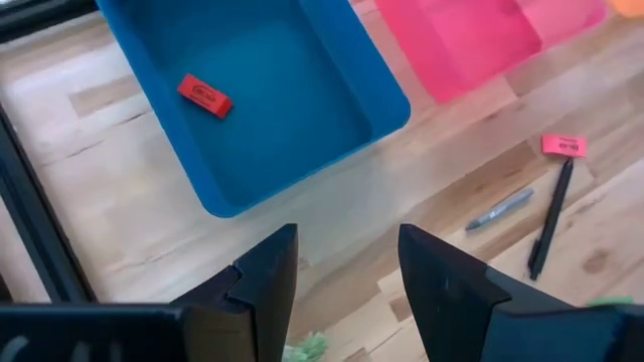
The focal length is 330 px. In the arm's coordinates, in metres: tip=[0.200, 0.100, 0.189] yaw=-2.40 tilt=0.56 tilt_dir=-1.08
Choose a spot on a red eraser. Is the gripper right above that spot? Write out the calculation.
Red eraser: pixel (206, 96)
Spot straight below the gripper: (304, 244)
Gap right in the picture ≈ -0.094 m
Gap up in the picture ≈ 0.139 m
Picture right, in the arm's axes = (cos(yaw), sin(yaw)) = (cos(-2.40), sin(-2.40)) = (-0.737, -0.675)
Picture up, in the arm's axes = (-sin(yaw), cos(yaw)) = (0.675, -0.737)
Move = gap right × picture right + gap up × picture up = -0.094 × (-0.737, -0.675) + 0.139 × (0.675, -0.737) = (0.163, -0.039) m
New position = tip + move = (0.200, 0.100) + (0.163, -0.039) = (0.363, 0.061) m
Length of the move = √(0.163² + (-0.039)²) = 0.168 m
Lined up (within 0.02 m)? 0.168 ≥ 0.02, so no
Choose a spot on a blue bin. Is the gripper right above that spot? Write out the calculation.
Blue bin: pixel (301, 111)
Spot straight below the gripper: (304, 244)
Gap right in the picture ≈ -0.003 m
Gap up in the picture ≈ 0.133 m
Picture right, in the arm's axes = (cos(yaw), sin(yaw)) = (cos(-2.40), sin(-2.40)) = (-0.737, -0.675)
Picture up, in the arm's axes = (-sin(yaw), cos(yaw)) = (0.675, -0.737)
Move = gap right × picture right + gap up × picture up = -0.003 × (-0.737, -0.675) + 0.133 × (0.675, -0.737) = (0.092, -0.096) m
New position = tip + move = (0.200, 0.100) + (0.092, -0.096) = (0.292, 0.004) m
Length of the move = √(0.092² + (-0.096)²) = 0.133 m
Lined up (within 0.02 m)? 0.133 ≥ 0.02, so no
